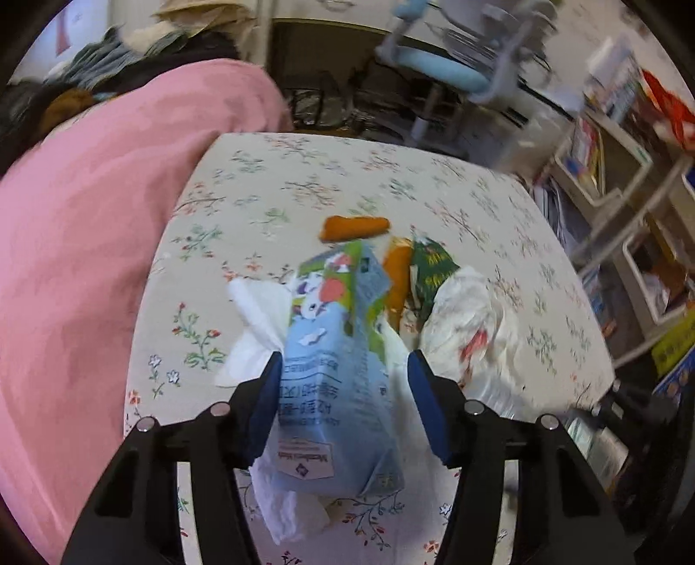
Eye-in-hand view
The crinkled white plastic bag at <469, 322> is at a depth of 0.165 metres.
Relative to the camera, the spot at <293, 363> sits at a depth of 0.106 metres.
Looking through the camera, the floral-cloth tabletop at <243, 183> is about 0.237 metres away.
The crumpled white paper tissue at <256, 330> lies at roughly 0.157 metres from the camera.
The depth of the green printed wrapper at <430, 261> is 0.188 metres.
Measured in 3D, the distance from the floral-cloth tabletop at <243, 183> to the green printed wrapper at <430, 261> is 0.191 metres.
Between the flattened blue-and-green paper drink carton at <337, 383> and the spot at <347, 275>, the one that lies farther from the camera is the spot at <347, 275>.
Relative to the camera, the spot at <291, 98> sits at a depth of 1.003 metres.
